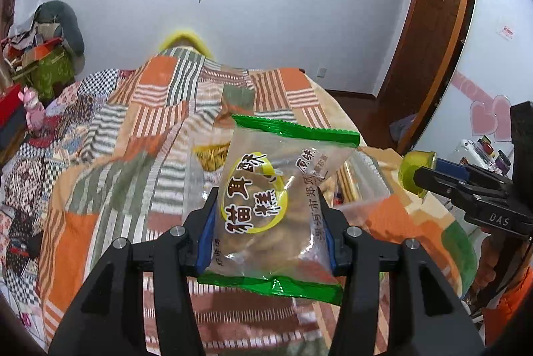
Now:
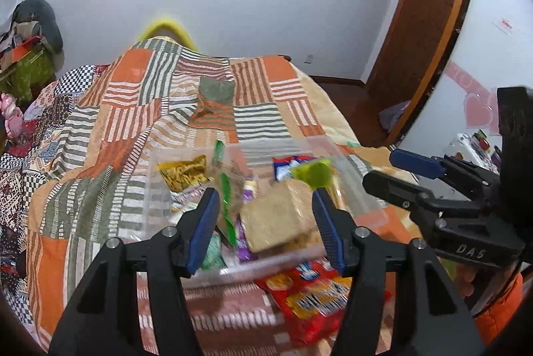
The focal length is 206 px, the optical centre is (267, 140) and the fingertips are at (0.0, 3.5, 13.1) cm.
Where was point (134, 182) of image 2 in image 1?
[167, 166]
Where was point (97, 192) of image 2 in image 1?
[132, 172]
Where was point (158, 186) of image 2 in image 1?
[190, 170]
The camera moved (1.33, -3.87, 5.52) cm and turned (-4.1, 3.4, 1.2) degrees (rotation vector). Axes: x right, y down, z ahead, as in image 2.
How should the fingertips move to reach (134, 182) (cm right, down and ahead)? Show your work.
Same point in image 1: (167, 166)
Lens distortion: too large to triangulate
Depth ≈ 26.9 cm
Right of the camera ≈ -20.9 cm
Down from the camera ≈ 6.6 cm
Offset = (right, down, depth) - fingertips = (-20.9, 6.6, 26.9) - (0.0, 3.5, 13.1) = (-20.9, 3.1, 13.8) cm
Between the fingers? no
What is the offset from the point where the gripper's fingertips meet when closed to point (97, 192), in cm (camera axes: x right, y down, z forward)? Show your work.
Same point in image 1: (132, 172)
Lens distortion: too large to triangulate
Depth ≈ 21.9 cm
Right of the camera ≈ -25.2 cm
Down from the camera ≈ 7.7 cm
Offset = (right, down, depth) - fingertips = (-25.2, 7.7, 21.9) - (0.0, 3.5, 13.1) = (-25.2, 4.2, 8.8) cm
Between the fingers? no
